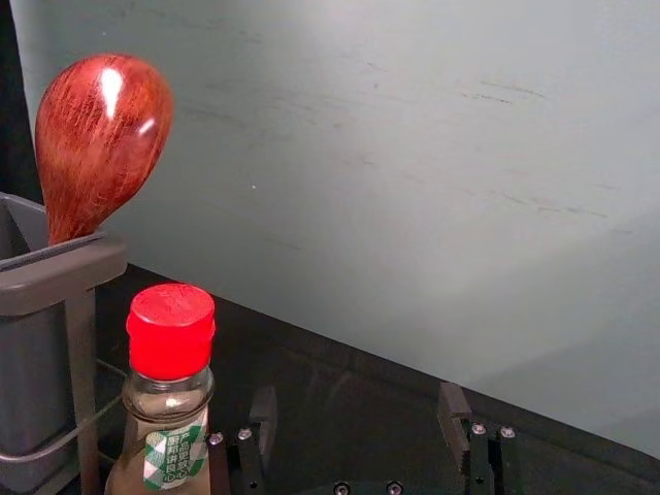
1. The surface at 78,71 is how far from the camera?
0.151 m
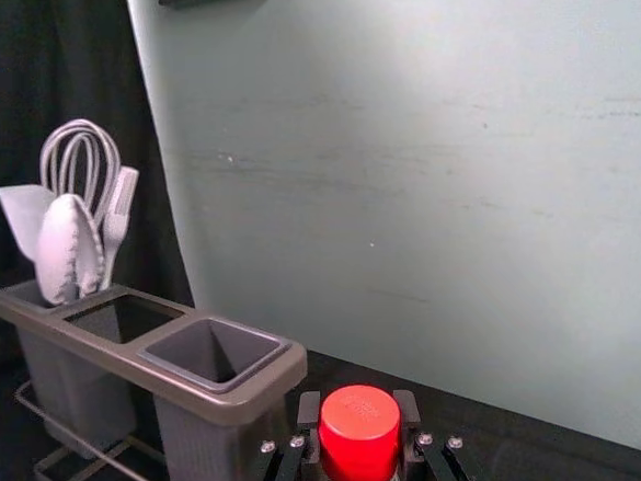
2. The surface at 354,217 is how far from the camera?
0.777 m
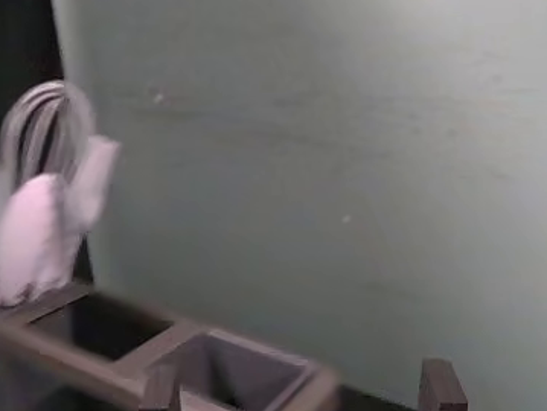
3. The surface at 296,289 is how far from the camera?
0.897 m
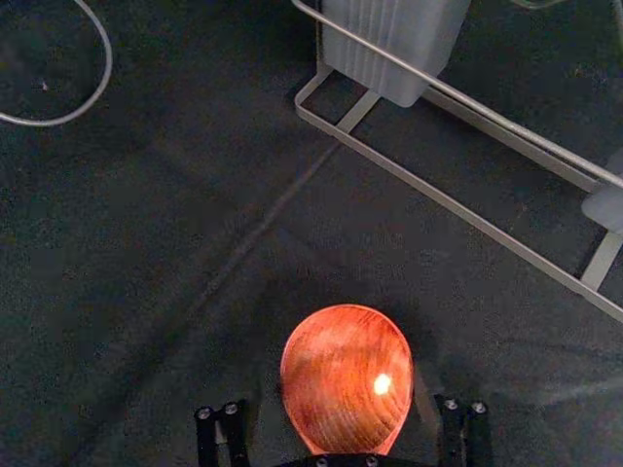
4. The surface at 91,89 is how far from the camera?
0.265 m
